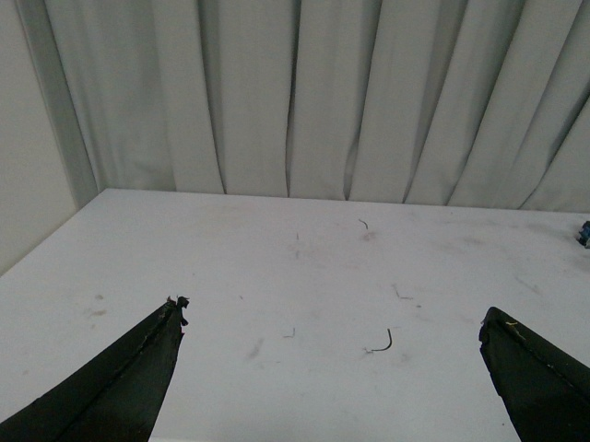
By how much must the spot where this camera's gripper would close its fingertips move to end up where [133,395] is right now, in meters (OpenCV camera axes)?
(-0.043, 0.014, -0.026)

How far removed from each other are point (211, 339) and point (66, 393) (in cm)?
36.8

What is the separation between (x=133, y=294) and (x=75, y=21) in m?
0.415

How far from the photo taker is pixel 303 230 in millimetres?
621

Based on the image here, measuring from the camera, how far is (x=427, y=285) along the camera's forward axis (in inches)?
20.14

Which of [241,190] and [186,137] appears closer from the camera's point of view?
[186,137]

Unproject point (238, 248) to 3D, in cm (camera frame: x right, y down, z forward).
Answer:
(-8.9, 3.5, 57.0)

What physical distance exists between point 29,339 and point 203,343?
193mm

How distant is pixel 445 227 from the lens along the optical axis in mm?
644

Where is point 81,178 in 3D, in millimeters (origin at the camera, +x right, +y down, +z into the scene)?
(-391, -87, 665)

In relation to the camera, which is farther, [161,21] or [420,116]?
[420,116]

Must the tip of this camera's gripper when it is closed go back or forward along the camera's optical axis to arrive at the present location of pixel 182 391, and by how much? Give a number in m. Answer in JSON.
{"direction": "forward", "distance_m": 0.256}

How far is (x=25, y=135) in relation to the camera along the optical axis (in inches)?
20.80

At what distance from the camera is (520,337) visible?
3.35 inches

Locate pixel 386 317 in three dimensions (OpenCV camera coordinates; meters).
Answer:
(0.113, 0.114, 0.456)

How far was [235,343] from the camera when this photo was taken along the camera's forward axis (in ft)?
1.350

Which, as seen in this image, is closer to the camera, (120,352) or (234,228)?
(120,352)

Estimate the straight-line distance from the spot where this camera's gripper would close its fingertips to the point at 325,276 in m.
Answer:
0.424

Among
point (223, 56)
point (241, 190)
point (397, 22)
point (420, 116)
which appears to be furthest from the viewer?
point (241, 190)

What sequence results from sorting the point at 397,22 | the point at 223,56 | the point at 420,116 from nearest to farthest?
the point at 397,22, the point at 223,56, the point at 420,116

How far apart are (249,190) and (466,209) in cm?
42.3

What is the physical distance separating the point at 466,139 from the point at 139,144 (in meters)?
0.577

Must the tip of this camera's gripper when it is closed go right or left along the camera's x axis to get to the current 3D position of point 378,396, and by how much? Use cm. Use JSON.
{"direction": "right", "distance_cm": 7.3}

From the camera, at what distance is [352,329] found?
0.437 m

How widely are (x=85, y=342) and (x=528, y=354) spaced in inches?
17.50

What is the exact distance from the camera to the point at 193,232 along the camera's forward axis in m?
0.604

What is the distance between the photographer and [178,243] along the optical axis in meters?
0.577
